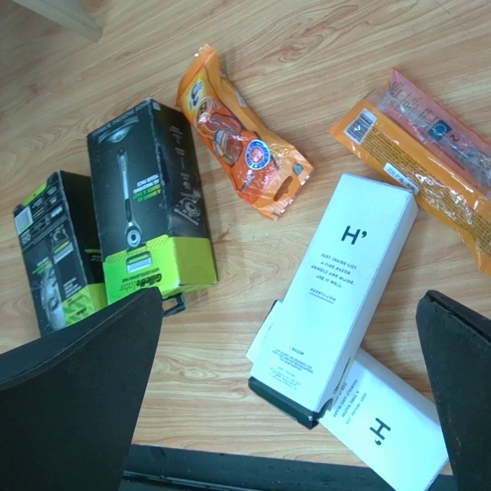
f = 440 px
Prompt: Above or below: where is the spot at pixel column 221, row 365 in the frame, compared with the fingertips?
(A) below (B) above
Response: (A) below

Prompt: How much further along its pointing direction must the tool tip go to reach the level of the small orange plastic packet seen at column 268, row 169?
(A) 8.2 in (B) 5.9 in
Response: (A) 8.2 in

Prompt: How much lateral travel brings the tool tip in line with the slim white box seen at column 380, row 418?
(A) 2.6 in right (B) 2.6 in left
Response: (A) 2.6 in right

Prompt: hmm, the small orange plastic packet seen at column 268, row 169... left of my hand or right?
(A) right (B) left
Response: (B) left

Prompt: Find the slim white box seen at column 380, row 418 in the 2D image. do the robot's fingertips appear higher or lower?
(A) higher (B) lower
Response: (A) higher

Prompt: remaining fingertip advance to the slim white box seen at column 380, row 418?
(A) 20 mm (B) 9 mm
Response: (A) 20 mm

